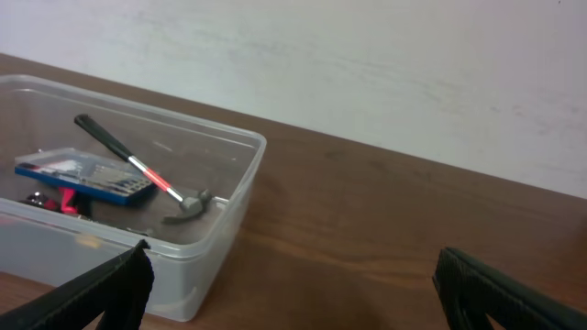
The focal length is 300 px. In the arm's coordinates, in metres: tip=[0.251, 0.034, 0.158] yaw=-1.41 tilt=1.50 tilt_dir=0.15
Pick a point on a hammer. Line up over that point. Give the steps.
Hammer: pixel (193, 204)
Where the gripper would land: below the picture
Gap right in the picture ≈ -0.092 m
Gap up in the picture ≈ 0.212 m
Picture right, in the arm's axes = (cos(yaw), sin(yaw)) = (cos(-1.41), sin(-1.41)) = (0.160, -0.987)
Picture up, in the arm's axes = (-sin(yaw), cos(yaw)) = (0.987, 0.160)
Move = gap right * picture right + gap up * picture up = -0.092 * (0.160, -0.987) + 0.212 * (0.987, 0.160) = (0.195, 0.125) m
Target = tip + move = (0.251, 0.034) + (0.195, 0.125) = (0.446, 0.159) m
Length of the move = sqrt(0.195^2 + 0.125^2) = 0.232 m
Lined up already (within 0.02 m)? 0.232 >= 0.02, so no
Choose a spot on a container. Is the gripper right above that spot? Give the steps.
Container: pixel (204, 154)
Where the gripper would land: below the picture
Gap right in the picture ≈ -0.090 m
Gap up in the picture ≈ 0.251 m
Picture right, in the arm's axes = (cos(yaw), sin(yaw)) = (cos(-1.41), sin(-1.41)) = (0.160, -0.987)
Picture up, in the arm's axes = (-sin(yaw), cos(yaw)) = (0.987, 0.160)
Move = gap right * picture right + gap up * picture up = -0.090 * (0.160, -0.987) + 0.251 * (0.987, 0.160) = (0.233, 0.129) m
Target = tip + move = (0.251, 0.034) + (0.233, 0.129) = (0.484, 0.163) m
Length of the move = sqrt(0.233^2 + 0.129^2) = 0.266 m
Lined up (within 0.02 m)? 0.266 >= 0.02, so no
